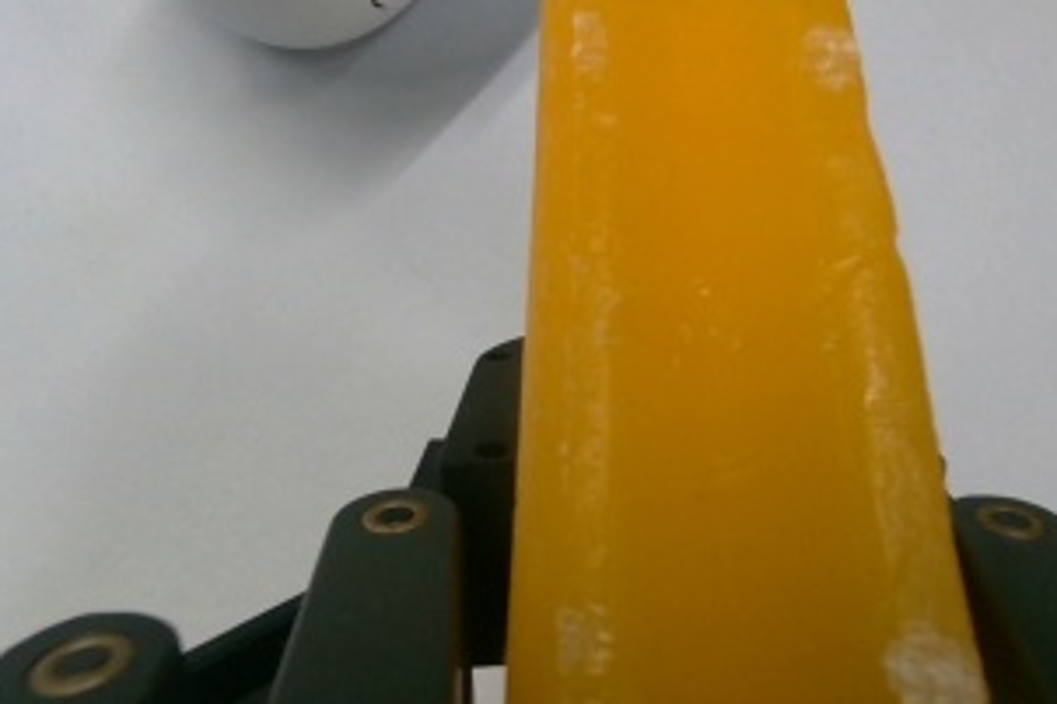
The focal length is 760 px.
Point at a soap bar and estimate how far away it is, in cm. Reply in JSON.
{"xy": [747, 684], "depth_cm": 6.4}
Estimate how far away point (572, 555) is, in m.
0.068
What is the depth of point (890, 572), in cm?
6.8
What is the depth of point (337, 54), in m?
0.216
